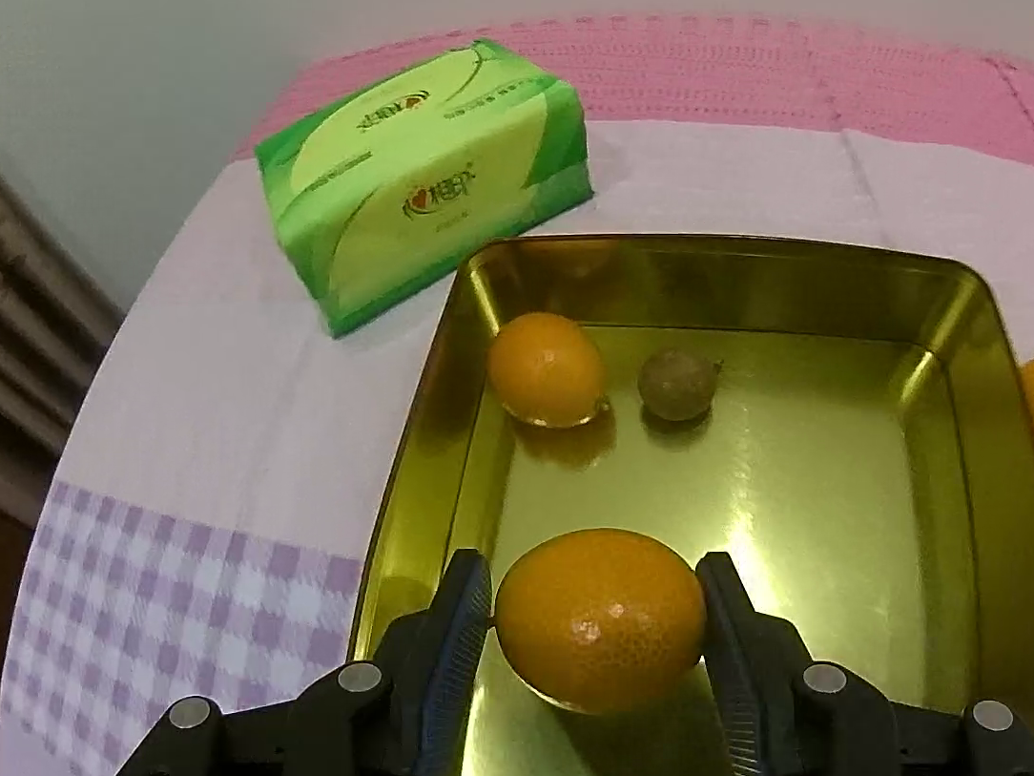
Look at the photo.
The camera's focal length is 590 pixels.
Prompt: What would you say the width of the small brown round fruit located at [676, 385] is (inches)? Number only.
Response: 1.0

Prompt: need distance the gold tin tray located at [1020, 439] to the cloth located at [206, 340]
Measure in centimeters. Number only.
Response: 34.3

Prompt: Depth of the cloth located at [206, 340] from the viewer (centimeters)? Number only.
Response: 25.2

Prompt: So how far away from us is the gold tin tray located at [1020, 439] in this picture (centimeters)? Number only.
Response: 13.6

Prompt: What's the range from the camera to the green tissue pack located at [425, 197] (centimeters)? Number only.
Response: 21.1

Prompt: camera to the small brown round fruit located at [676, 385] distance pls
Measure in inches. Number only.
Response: 7.3

